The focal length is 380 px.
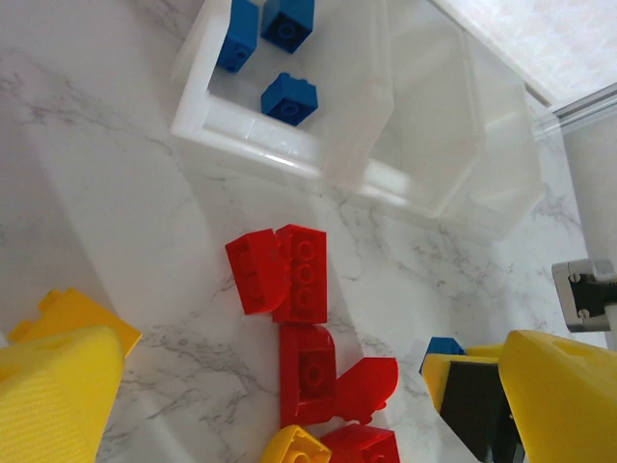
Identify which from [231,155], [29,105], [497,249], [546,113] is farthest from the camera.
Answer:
[546,113]

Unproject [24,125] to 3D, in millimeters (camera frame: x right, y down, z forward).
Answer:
(-149, -55, 196)

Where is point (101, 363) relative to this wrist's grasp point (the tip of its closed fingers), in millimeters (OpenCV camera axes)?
(-48, 1, -10)

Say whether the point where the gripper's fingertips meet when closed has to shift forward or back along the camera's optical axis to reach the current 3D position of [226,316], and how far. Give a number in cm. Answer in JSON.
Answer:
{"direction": "forward", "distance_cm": 14.0}

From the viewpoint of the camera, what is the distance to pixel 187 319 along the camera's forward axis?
0.723 ft

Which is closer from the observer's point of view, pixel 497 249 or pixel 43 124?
pixel 43 124

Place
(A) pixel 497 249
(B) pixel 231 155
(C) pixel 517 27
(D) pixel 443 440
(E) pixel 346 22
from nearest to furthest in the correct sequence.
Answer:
(B) pixel 231 155 → (E) pixel 346 22 → (D) pixel 443 440 → (A) pixel 497 249 → (C) pixel 517 27

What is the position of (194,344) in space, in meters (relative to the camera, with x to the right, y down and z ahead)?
(-0.066, 0.067, 0.219)

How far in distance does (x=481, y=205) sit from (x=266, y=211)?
0.22 meters

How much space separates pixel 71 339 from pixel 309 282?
0.588ft

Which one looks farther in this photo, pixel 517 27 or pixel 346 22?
pixel 517 27

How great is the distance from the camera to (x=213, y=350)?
8.84 inches

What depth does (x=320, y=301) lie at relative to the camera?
25.3 centimetres

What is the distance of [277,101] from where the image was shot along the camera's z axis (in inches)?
10.67

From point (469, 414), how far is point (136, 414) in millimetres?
188

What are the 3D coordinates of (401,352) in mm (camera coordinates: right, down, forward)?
(79, 103, 316)

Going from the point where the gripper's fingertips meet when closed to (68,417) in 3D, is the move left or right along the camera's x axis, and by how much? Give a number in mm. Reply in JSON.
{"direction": "left", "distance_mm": 48}

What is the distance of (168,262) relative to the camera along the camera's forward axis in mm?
222

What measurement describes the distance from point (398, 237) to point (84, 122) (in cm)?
26.2

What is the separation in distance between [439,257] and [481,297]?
7.7 centimetres

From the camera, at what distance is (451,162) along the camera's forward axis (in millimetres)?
333

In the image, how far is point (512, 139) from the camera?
1.364 ft

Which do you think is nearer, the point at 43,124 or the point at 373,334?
the point at 43,124

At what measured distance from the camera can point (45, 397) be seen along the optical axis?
0.219 ft

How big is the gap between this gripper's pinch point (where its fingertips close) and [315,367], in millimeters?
154

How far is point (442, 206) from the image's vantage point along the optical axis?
1.107 feet

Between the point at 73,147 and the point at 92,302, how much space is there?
0.310 feet
